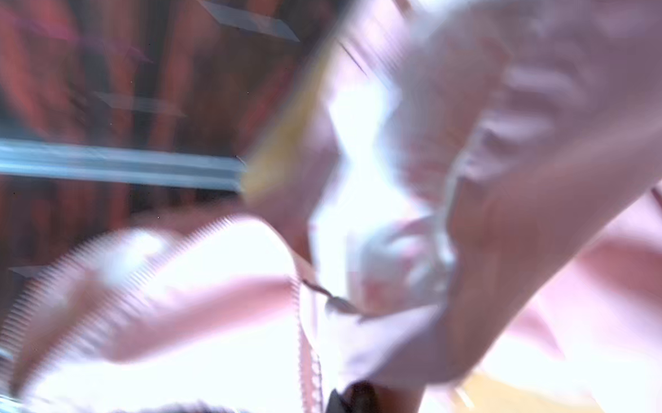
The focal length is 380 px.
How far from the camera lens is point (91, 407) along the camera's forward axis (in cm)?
25.9

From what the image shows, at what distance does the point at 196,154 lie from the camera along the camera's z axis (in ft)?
2.760

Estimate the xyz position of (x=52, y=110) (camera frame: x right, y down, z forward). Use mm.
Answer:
(-440, -144, 617)

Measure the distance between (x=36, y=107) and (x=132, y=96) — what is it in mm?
145

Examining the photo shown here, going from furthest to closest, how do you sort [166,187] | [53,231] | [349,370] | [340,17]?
[166,187] → [53,231] → [340,17] → [349,370]

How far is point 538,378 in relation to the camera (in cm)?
23.3

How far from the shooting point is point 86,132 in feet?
2.287

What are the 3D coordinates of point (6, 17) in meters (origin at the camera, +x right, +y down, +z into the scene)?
(-0.359, -0.198, 0.432)

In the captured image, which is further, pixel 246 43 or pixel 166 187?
pixel 166 187

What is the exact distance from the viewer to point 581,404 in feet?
0.702

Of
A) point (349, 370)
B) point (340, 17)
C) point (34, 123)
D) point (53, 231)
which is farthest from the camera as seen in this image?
point (53, 231)

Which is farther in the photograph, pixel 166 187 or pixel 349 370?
pixel 166 187

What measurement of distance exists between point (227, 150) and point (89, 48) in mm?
363

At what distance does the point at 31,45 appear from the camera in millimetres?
476

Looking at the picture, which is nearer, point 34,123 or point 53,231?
point 34,123

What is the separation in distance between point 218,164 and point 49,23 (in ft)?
1.494

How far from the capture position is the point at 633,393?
184 mm

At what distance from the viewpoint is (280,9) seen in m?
0.472

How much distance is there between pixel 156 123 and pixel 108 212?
218 mm

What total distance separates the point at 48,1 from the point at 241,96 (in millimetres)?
276

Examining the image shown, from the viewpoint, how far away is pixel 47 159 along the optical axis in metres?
0.742

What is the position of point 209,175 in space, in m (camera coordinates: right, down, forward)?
(-0.278, -0.068, 0.886)

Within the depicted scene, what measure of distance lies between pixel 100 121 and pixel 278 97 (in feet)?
1.014
